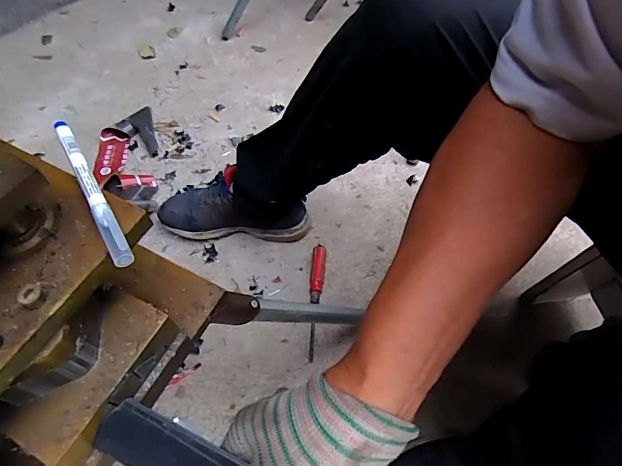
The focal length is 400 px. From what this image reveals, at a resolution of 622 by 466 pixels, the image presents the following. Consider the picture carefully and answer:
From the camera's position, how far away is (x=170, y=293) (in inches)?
14.24

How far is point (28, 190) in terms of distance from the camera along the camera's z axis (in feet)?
0.703

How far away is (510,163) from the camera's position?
0.252m

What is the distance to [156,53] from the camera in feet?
3.514

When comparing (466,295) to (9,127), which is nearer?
(466,295)

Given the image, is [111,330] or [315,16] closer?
[111,330]

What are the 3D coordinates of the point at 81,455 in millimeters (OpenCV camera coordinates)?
(-154, 149, 265)

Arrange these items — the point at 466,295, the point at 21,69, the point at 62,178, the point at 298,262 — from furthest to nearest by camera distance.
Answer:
the point at 21,69 → the point at 298,262 → the point at 62,178 → the point at 466,295

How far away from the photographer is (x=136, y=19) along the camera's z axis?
3.749ft

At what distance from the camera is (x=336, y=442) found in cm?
21.0

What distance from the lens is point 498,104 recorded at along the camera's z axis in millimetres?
266

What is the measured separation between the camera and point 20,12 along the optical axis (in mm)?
1263

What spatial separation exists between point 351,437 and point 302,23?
118.4 cm

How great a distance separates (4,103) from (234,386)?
3.019 ft

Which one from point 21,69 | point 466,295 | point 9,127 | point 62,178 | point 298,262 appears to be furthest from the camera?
point 21,69

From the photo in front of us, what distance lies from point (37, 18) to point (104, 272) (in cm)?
135.6

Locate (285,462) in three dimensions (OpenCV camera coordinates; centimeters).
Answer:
(-1.3, 12.1, 21.0)

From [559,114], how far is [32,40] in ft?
4.482

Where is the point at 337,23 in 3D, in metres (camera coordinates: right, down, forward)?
(0.080, -0.624, 1.178)

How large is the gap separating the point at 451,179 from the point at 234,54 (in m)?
0.974

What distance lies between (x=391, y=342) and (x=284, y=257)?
1.720 ft

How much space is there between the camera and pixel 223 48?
3.587 feet
